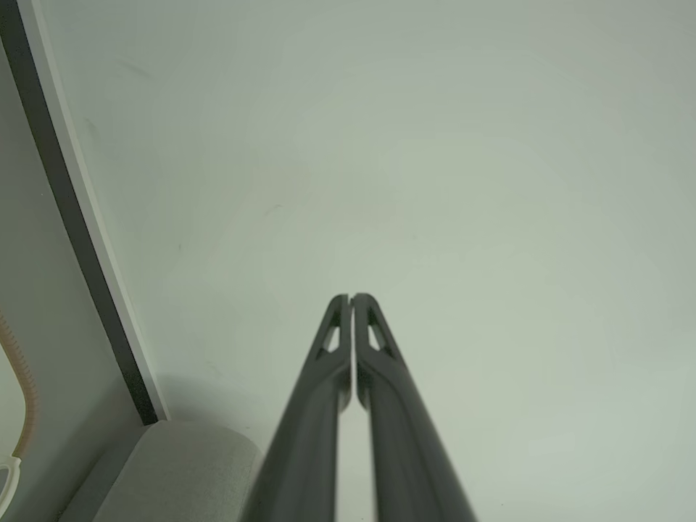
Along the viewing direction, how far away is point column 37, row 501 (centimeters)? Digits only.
51.8
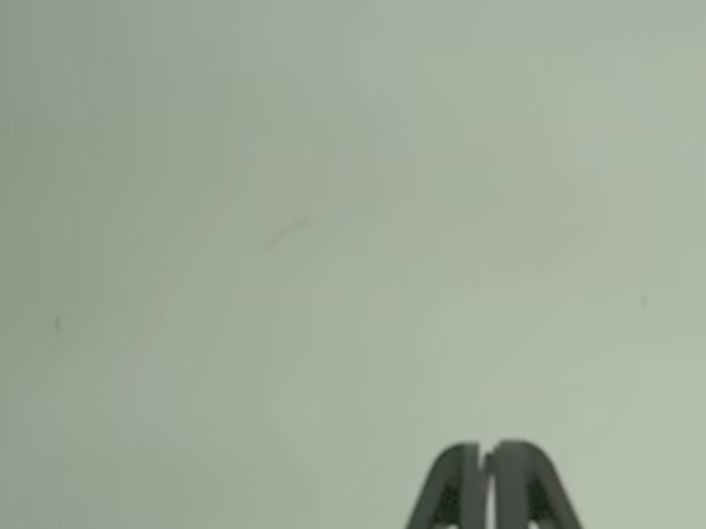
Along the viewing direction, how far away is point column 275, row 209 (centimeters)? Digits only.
61.1
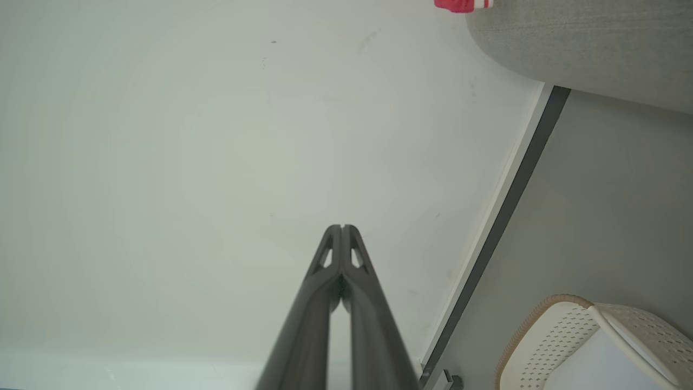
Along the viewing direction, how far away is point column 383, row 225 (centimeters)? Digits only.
67.1
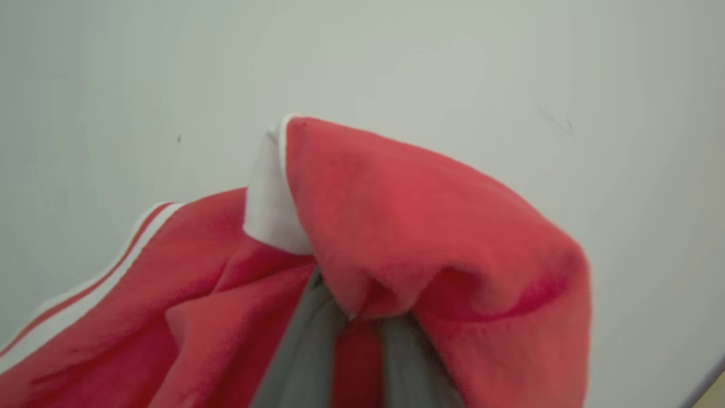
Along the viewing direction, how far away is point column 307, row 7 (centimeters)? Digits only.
31.7
